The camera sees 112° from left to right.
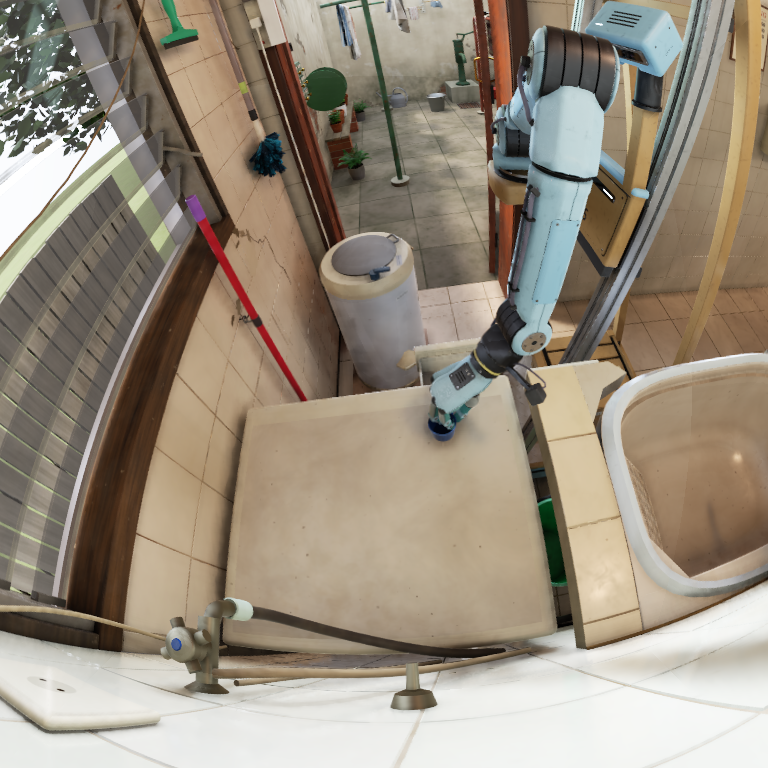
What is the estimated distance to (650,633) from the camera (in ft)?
1.230

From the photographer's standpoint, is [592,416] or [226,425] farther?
[226,425]

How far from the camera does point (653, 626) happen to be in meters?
0.395

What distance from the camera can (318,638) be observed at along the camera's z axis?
0.561 m

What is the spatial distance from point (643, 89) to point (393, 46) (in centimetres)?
559.8

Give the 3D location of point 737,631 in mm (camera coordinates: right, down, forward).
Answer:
(301, 211, 187)

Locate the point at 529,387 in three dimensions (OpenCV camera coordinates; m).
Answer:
(0.217, 0.005, 0.559)

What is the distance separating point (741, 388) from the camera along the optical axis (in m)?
0.648

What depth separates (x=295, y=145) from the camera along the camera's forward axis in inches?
47.10

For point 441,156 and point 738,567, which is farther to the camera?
point 441,156

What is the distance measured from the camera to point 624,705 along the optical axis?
140 mm

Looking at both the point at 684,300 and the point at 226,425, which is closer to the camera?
the point at 226,425

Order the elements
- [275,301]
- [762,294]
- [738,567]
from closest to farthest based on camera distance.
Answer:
[738,567] < [275,301] < [762,294]

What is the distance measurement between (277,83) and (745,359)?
1.562 meters

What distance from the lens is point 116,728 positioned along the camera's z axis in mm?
109

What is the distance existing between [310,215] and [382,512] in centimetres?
127.9

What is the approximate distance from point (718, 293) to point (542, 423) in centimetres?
224.2

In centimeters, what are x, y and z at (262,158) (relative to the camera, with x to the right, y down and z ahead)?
(-36.6, -67.8, 100.7)

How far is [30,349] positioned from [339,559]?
126.1 centimetres

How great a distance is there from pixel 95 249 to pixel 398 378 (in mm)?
1468

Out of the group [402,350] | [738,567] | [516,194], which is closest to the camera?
[738,567]

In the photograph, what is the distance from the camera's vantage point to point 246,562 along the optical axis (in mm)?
660

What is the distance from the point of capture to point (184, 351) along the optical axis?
0.685 metres
